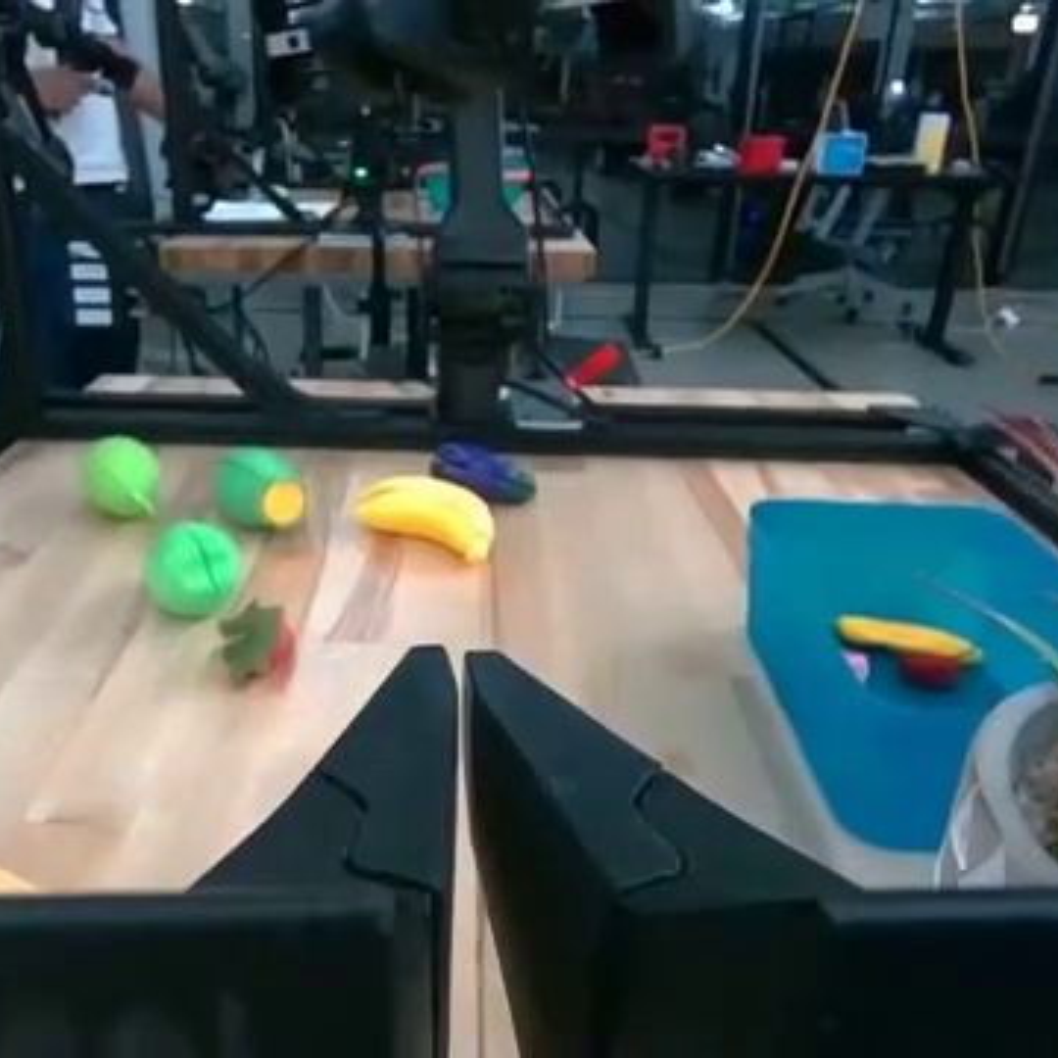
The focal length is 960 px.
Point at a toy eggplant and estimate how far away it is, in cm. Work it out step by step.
Location: (468, 465)
Opposite edges: (439, 453), (533, 495)
Size in pixels = sqrt((533 - 439)^2 + (495 - 453)^2) = 103 px
Physical size: about 7.0 cm
Distance from the camera = focal length * physical size / size in pixels = 960 * 7.0 / 103 = 65.2 cm
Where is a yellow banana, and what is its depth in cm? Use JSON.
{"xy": [880, 633], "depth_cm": 47.2}
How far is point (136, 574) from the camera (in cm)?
55.1
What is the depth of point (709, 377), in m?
3.42
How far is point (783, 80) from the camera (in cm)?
375.1
